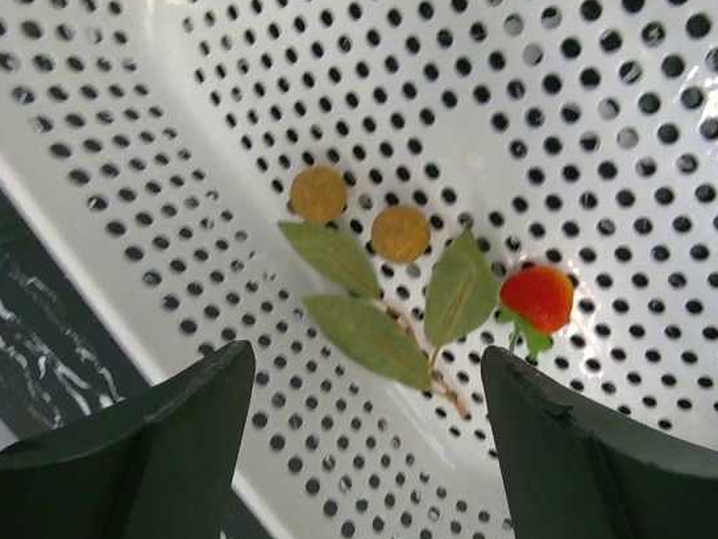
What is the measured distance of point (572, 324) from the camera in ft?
0.655

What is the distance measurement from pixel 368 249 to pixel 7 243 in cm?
26.3

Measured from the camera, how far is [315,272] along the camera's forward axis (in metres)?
0.240

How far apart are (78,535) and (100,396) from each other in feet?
1.122

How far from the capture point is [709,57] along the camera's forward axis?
0.155 meters

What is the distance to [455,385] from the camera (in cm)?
23.2

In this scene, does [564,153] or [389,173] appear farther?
[389,173]

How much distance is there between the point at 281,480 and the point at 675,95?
0.193 meters

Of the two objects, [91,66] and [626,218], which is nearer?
[626,218]

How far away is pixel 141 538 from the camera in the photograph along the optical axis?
3.00 inches

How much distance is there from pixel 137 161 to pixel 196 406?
150 mm

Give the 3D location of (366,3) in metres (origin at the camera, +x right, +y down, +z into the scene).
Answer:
(0.003, -0.098, 0.192)

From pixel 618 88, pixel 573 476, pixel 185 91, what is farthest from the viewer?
pixel 185 91

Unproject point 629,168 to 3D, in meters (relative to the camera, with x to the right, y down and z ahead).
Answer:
(0.093, -0.035, 0.173)

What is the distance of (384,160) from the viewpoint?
0.210 meters

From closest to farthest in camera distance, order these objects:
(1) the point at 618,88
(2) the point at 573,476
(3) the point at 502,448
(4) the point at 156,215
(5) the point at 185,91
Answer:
1. (2) the point at 573,476
2. (3) the point at 502,448
3. (1) the point at 618,88
4. (4) the point at 156,215
5. (5) the point at 185,91

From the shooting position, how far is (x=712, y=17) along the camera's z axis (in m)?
0.150

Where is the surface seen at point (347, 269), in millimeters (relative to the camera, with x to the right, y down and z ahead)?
(-5, 0, 231)

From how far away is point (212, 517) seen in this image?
11.0 centimetres

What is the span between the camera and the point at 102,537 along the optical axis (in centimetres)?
6.6

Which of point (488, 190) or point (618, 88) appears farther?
point (488, 190)

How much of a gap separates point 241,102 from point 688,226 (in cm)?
18.4
